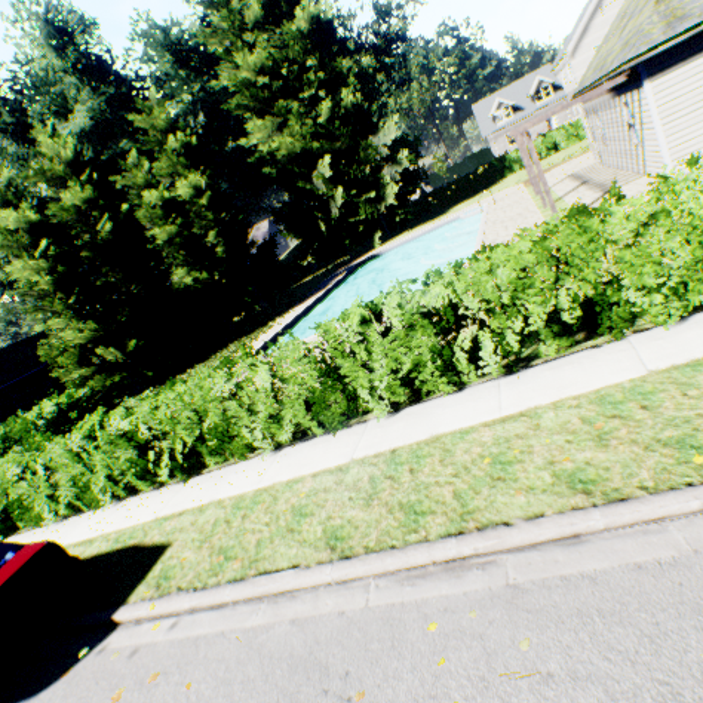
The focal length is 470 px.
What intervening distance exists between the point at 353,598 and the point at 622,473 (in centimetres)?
272

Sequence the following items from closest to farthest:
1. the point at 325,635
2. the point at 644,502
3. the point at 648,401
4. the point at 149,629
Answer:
the point at 644,502, the point at 325,635, the point at 648,401, the point at 149,629

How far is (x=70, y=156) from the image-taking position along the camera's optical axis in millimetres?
25955

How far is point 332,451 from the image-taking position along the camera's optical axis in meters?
7.40

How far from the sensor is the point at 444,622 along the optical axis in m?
3.73

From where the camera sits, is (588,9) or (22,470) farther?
(588,9)

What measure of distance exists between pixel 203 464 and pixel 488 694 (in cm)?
793

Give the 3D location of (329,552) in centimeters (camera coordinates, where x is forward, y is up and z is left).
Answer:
(511, -216, 21)

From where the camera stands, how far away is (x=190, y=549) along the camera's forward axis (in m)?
6.76

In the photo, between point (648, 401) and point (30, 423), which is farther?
point (30, 423)

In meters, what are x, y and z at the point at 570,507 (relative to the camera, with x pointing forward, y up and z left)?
(3.97, -1.36, -1.91)

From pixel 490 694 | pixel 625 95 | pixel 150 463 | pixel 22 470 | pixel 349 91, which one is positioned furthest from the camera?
pixel 349 91

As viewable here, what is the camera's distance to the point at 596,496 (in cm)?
393

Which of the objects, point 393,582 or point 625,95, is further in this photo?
point 625,95

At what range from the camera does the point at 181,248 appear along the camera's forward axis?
31620mm

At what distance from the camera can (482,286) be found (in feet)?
21.2

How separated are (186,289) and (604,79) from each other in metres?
24.6

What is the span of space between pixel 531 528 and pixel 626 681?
4.45ft

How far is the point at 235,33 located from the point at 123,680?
41855 mm

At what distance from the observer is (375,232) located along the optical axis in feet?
130

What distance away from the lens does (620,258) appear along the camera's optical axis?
5754 mm

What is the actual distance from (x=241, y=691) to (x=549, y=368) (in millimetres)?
5106

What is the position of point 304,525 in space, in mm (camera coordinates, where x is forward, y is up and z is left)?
(5836, -2133, 547)
